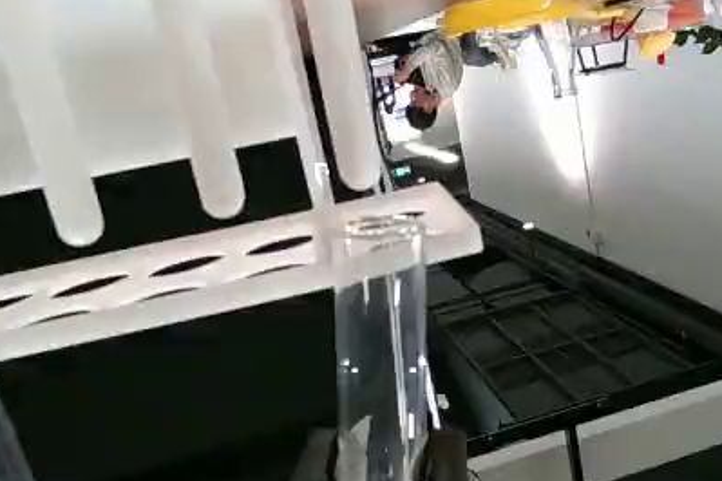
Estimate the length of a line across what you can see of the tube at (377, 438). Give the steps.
Real size ≈ 1.7 cm
Edges: (338, 439), (423, 438)
Size in pixels = sqrt((423 - 338)^2 + (439 - 438)^2) = 85 px
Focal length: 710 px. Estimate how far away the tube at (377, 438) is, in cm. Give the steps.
Depth = focal length * real size / size in pixels = 710 * 1.7 / 85 = 14.2 cm
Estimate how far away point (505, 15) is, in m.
0.758
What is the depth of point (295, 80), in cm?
17.8
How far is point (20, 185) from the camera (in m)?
0.178
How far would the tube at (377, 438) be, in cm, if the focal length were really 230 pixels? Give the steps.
Depth = focal length * real size / size in pixels = 230 * 1.7 / 85 = 4.6 cm
